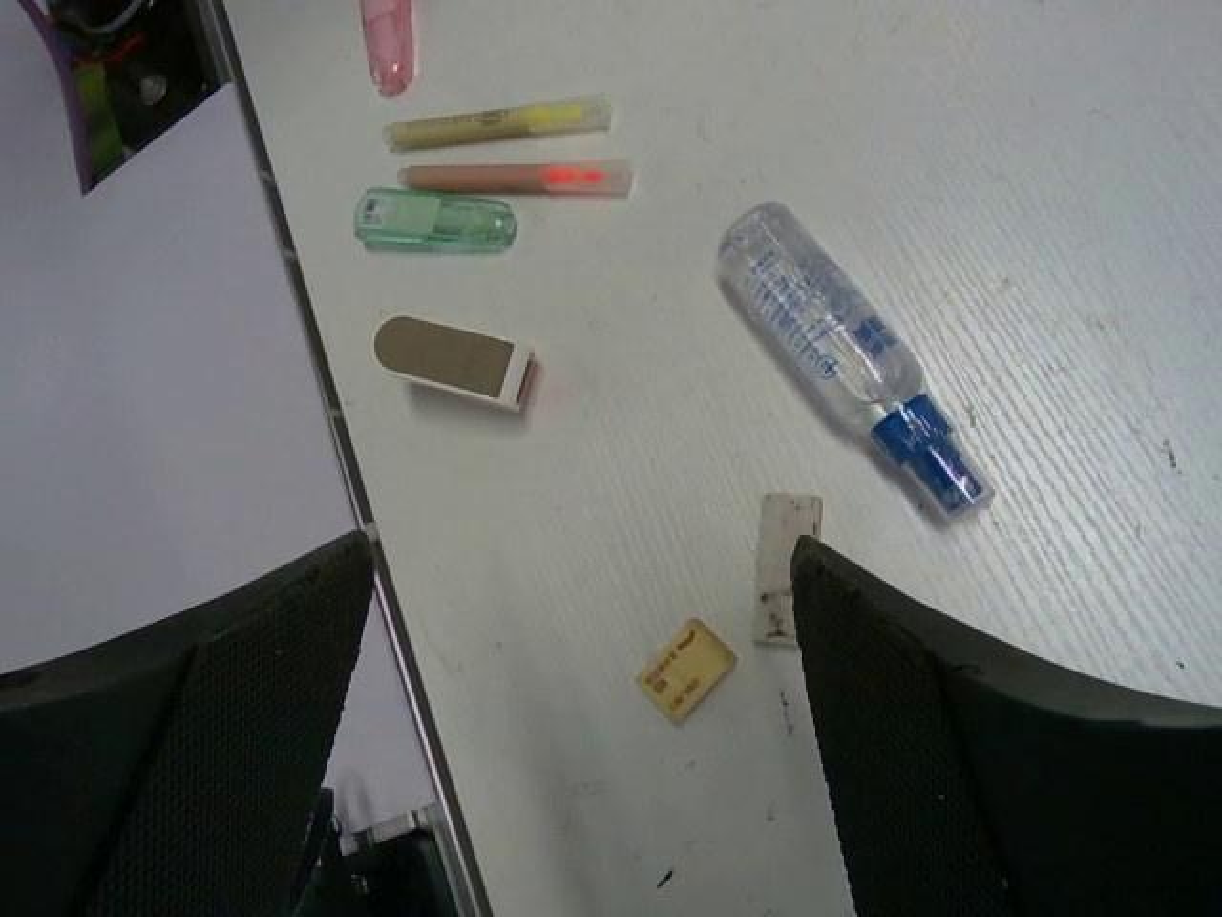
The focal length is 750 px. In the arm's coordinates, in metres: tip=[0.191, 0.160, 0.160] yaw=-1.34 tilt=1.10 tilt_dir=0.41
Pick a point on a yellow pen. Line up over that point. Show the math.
Yellow pen: pixel (569, 115)
Going straight down, the gripper lands at: (725, 579)
Offset right in the picture ≈ -0.064 m
Offset up in the picture ≈ 0.207 m
Picture right, in the arm's axes = (cos(yaw), sin(yaw)) = (cos(-1.34), sin(-1.34)) = (0.229, -0.973)
Picture up, in the arm's axes = (-sin(yaw), cos(yaw)) = (0.973, 0.229)
Move = offset right * picture right + offset up * picture up = -0.064 * (0.229, -0.973) + 0.207 * (0.973, 0.229) = (0.187, 0.110) m
Goal = tip + move = (0.191, 0.160) + (0.187, 0.110) = (0.378, 0.270) m
Distance to move = sqrt(0.187^2 + 0.110^2) = 0.217 m
Lined up already (within 0.02 m)? 0.217 >= 0.02, so no
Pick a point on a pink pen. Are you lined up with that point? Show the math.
Pink pen: pixel (392, 42)
Going straight down, the gripper lands at: (725, 579)
Offset right in the picture ≈ -0.162 m
Offset up in the picture ≈ 0.270 m
Picture right, in the arm's axes = (cos(yaw), sin(yaw)) = (cos(-1.34), sin(-1.34)) = (0.229, -0.973)
Picture up, in the arm's axes = (-sin(yaw), cos(yaw)) = (0.973, 0.229)
Move = offset right * picture right + offset up * picture up = -0.162 * (0.229, -0.973) + 0.270 * (0.973, 0.229) = (0.226, 0.219) m
Goal = tip + move = (0.191, 0.160) + (0.226, 0.219) = (0.417, 0.379) m
Distance to move = sqrt(0.226^2 + 0.219^2) = 0.315 m
Lined up (within 0.02 m)? 0.315 >= 0.02, so no
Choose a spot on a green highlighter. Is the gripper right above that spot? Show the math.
Green highlighter: pixel (409, 220)
Going straight down, the gripper lands at: (725, 579)
Offset right in the picture ≈ -0.144 m
Offset up in the picture ≈ 0.167 m
Picture right, in the arm's axes = (cos(yaw), sin(yaw)) = (cos(-1.34), sin(-1.34)) = (0.229, -0.973)
Picture up, in the arm's axes = (-sin(yaw), cos(yaw)) = (0.973, 0.229)
Move = offset right * picture right + offset up * picture up = -0.144 * (0.229, -0.973) + 0.167 * (0.973, 0.229) = (0.130, 0.178) m
Goal = tip + move = (0.191, 0.160) + (0.130, 0.178) = (0.321, 0.338) m
Distance to move = sqrt(0.130^2 + 0.178^2) = 0.220 m
Lined up (within 0.02 m)? 0.220 >= 0.02, so no
